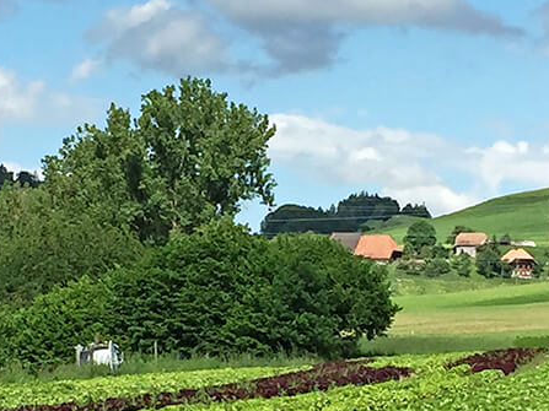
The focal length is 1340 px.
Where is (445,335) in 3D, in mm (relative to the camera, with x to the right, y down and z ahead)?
(9044, 6937, 72095)

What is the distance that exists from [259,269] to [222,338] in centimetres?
348

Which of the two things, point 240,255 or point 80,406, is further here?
point 240,255

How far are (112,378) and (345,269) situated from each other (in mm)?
25822

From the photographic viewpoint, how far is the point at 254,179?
78.3 metres

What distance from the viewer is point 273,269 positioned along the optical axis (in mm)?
58447

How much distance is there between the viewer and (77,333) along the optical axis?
56.5 metres

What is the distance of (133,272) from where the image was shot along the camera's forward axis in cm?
5912

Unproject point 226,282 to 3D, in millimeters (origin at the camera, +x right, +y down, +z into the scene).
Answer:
(-2103, 3384, 58413)

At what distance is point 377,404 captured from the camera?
2274 centimetres

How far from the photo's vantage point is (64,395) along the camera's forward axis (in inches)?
1016

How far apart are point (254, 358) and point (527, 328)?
2559 cm

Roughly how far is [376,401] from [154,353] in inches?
1319

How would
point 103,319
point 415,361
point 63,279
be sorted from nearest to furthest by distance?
point 415,361, point 103,319, point 63,279

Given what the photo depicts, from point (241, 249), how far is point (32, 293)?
71.3ft

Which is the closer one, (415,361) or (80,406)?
(80,406)

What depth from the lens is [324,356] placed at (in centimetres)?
5874

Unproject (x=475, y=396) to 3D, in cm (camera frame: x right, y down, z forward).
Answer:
(290, 277, 1962)

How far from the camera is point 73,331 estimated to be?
56494mm

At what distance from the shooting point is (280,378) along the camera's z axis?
2958cm

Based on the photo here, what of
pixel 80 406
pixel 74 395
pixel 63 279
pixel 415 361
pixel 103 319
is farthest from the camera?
pixel 63 279

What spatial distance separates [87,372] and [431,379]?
595 inches
